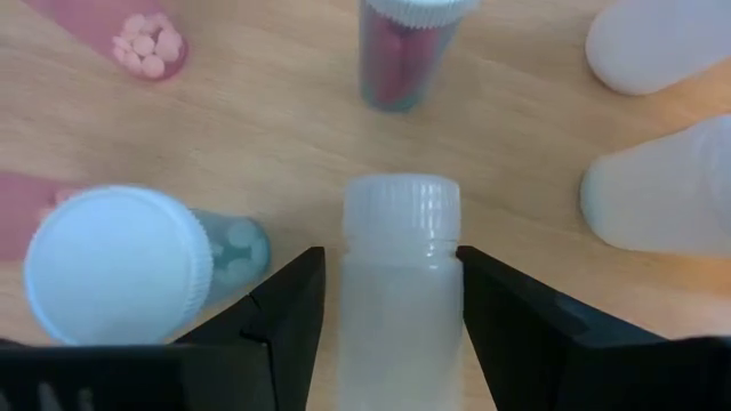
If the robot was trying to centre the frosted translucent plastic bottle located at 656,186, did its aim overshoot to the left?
Yes
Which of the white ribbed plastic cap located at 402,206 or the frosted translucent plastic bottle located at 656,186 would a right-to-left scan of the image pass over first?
The frosted translucent plastic bottle
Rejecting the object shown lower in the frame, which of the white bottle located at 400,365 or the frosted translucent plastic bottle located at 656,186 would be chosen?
The frosted translucent plastic bottle
